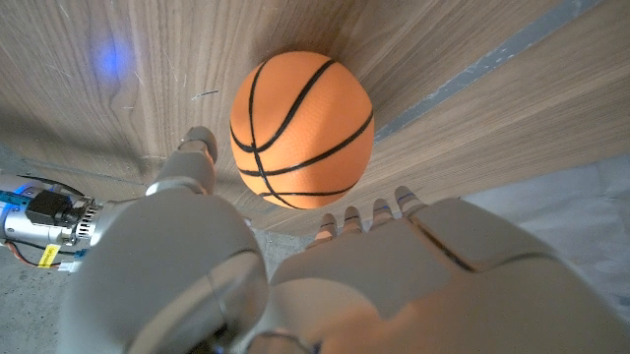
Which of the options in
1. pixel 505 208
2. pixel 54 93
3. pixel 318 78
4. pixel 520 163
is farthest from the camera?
pixel 505 208

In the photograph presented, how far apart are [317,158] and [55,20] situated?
23.2 cm

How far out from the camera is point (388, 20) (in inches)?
6.11

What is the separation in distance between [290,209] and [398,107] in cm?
40.2

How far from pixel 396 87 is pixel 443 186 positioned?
0.827 feet

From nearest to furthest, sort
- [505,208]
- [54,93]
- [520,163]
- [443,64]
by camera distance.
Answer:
[443,64], [54,93], [520,163], [505,208]

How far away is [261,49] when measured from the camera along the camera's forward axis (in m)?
0.182

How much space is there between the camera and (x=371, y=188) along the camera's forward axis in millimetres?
417

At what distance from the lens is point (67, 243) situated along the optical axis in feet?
0.838

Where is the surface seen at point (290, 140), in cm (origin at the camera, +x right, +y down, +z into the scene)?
(-1.1, -2.3, 12.8)

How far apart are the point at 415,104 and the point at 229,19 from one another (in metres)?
0.182

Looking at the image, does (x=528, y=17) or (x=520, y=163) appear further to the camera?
(x=520, y=163)

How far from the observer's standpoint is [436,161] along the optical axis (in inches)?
12.48

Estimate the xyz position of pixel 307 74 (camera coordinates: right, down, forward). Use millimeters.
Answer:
(-2, -58, 128)

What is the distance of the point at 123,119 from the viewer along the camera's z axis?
0.918 ft

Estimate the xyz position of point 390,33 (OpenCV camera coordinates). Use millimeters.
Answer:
(60, -102, 164)

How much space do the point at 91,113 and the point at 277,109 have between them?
296 millimetres

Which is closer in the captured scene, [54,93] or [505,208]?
[54,93]

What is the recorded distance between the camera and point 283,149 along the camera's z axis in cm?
13.1

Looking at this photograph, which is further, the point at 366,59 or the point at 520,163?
the point at 520,163

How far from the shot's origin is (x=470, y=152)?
0.291m

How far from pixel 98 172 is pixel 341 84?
53.7 cm

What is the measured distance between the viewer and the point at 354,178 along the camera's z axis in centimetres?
16.1
